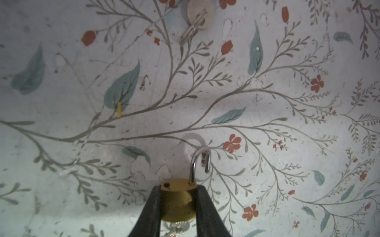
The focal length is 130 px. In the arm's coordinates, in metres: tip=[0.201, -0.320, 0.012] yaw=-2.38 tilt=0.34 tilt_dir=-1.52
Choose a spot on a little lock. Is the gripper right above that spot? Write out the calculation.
Little lock: at (177, 205)
Spot straight below the gripper: (177, 193)
Gap right in the image ≈ -0.004 m
Gap up in the image ≈ 0.003 m
Image right, in the arm's axes = (cos(yaw), sin(yaw)) = (cos(-2.38), sin(-2.38)) = (-0.724, -0.690)
Image up, in the arm's axes = (-sin(yaw), cos(yaw)) = (0.690, -0.724)
Move = gap right × image right + gap up × image up = -0.004 × (-0.724, -0.690) + 0.003 × (0.690, -0.724) = (0.005, 0.001) m
Target = tip + move = (0.201, -0.320) + (0.005, 0.001) = (0.206, -0.319) m
Length of the move = √(0.005² + 0.001²) = 0.005 m
Lined up (within 0.02 m)? 0.005 < 0.02, so yes
